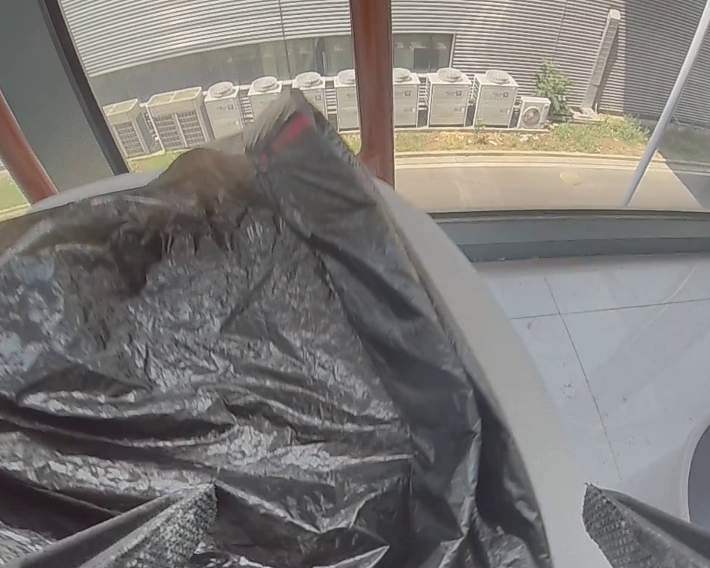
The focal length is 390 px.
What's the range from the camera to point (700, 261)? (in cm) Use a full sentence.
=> From the viewpoint of this photo, point (700, 261) is 72.9 centimeters away.
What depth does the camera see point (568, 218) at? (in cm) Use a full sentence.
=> Seen from the camera, point (568, 218) lies at a depth of 74.4 centimeters.
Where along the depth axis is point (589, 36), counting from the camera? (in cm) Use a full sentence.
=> The depth of point (589, 36) is 47.1 centimeters.
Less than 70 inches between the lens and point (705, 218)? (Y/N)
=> Y.
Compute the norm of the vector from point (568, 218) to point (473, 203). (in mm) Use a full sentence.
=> The distance of point (568, 218) from point (473, 203) is about 221 millimeters.
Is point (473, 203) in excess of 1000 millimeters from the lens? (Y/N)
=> N.
